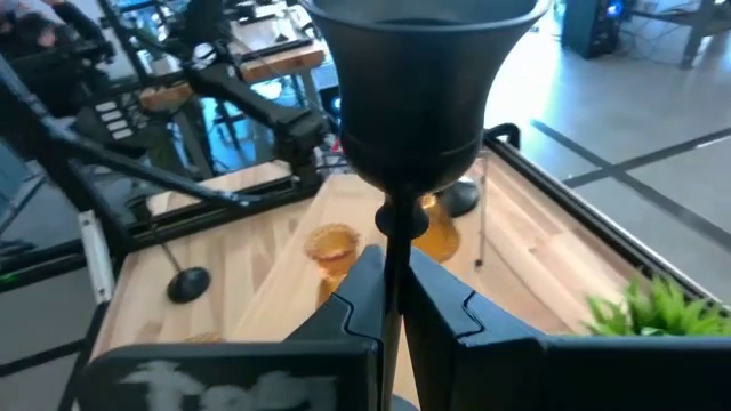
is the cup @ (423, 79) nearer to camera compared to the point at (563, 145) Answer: yes
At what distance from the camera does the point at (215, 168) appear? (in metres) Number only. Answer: 1.79
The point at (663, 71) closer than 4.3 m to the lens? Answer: yes
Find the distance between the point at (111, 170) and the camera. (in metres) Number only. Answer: 0.62
